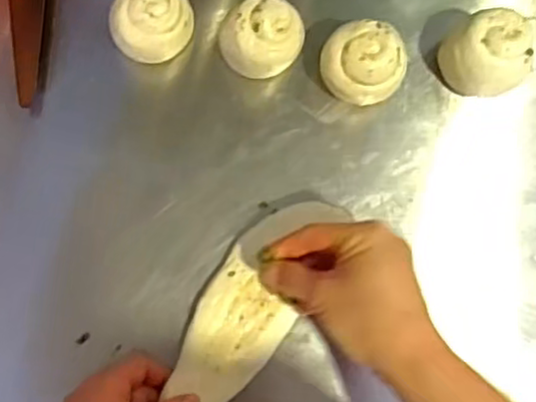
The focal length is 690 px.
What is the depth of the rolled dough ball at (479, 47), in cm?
49.7
